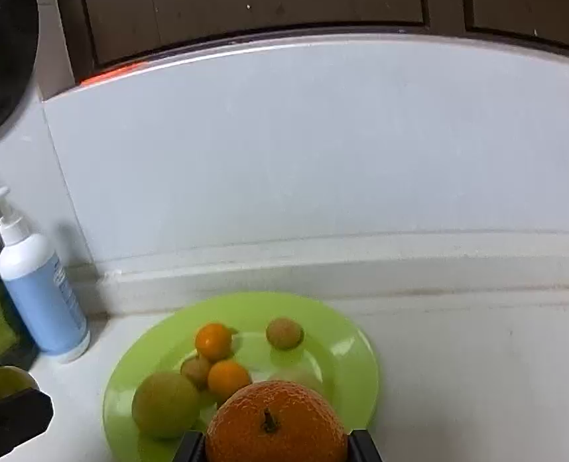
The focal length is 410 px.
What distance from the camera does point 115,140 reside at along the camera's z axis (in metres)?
0.356

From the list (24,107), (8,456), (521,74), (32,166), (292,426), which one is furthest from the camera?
(32,166)

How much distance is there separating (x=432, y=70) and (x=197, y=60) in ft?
0.644

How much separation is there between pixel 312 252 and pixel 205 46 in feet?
0.769

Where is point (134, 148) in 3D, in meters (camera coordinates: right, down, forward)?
(-0.137, -0.082, 0.361)

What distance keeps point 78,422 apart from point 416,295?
0.347 metres

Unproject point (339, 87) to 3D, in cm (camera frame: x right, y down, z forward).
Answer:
(4.6, -12.4, 33.4)

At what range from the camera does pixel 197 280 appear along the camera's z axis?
406 mm

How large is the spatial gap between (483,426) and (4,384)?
29.9cm

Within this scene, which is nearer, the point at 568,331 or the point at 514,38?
the point at 568,331

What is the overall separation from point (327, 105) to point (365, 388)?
23.2cm

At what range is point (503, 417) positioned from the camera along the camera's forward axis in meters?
0.254

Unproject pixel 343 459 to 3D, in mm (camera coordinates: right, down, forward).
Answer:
(16, 59, 95)

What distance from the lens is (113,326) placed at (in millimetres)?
410

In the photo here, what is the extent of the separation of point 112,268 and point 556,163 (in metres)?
0.478

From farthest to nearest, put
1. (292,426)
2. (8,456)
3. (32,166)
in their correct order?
(32,166) → (8,456) → (292,426)

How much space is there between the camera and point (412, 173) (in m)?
0.365

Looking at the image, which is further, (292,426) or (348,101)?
(348,101)

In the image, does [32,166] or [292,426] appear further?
[32,166]

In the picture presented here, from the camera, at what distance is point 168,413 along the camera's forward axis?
24.8 centimetres

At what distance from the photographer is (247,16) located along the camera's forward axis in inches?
14.46

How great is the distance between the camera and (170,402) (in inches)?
9.88

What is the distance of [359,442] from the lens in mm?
96
